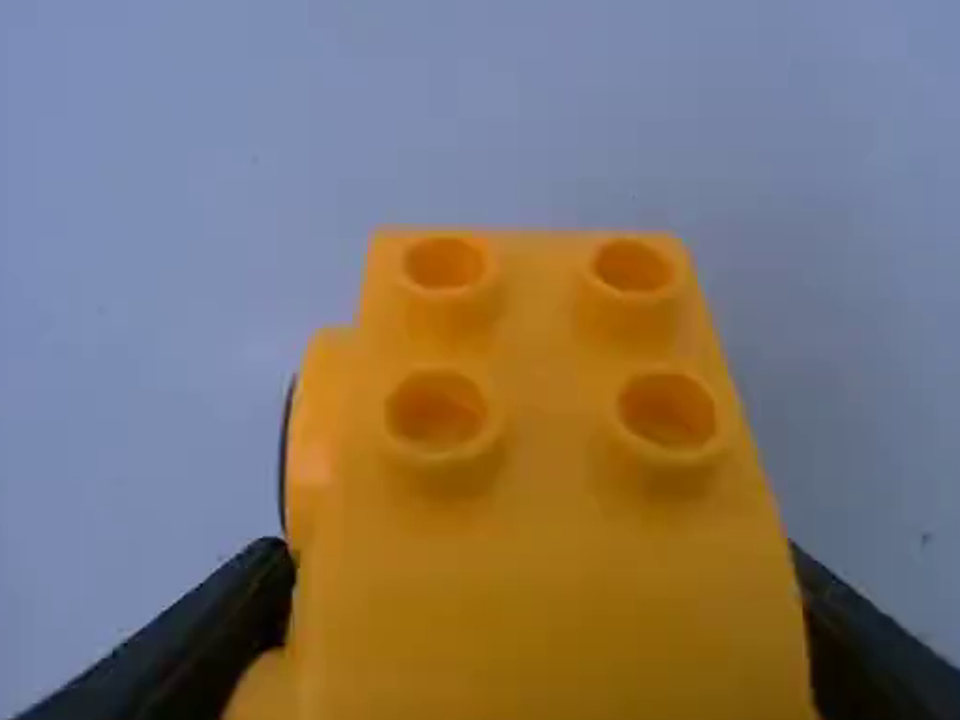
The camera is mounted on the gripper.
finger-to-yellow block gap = 1.3 inches
